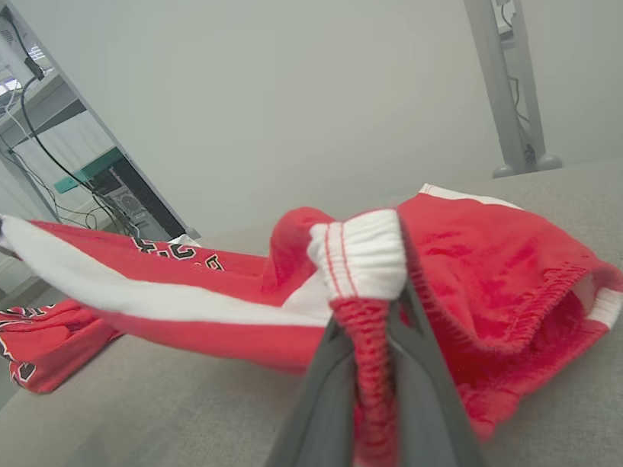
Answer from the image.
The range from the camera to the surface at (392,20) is fifty-eight centimetres.
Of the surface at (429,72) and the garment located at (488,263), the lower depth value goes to the garment located at (488,263).
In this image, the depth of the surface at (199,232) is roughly one hundred seventeen centimetres.
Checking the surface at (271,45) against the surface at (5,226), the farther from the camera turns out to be the surface at (271,45).
